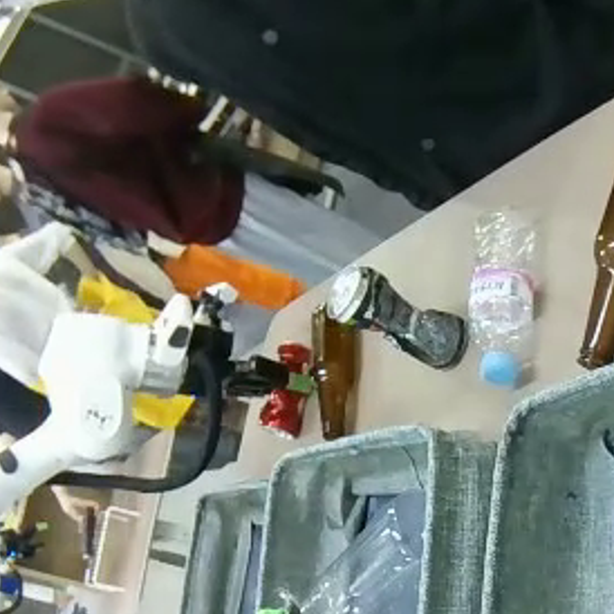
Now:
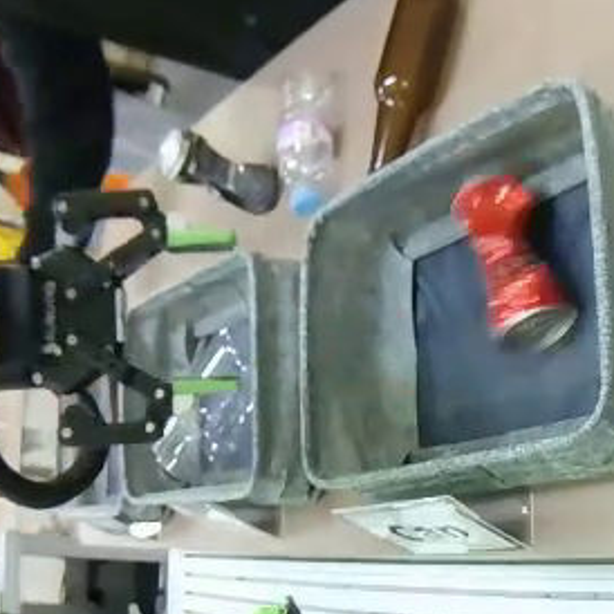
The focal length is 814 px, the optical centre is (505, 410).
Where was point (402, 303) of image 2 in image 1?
[609, 517]
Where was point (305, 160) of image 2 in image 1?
[502, 319]
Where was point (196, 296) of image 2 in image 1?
[360, 456]
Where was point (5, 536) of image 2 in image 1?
out of view
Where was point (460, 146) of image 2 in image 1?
out of view
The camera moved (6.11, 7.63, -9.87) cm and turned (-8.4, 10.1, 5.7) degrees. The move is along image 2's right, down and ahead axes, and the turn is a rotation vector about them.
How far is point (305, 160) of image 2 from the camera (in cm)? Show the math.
Same point in image 1: (502, 319)
Lens distortion: too large to triangulate
Depth: about 75.6 cm
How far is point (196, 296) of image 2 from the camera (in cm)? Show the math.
Same point in image 1: (360, 456)
Lens distortion: too large to triangulate
Depth: about 80.4 cm
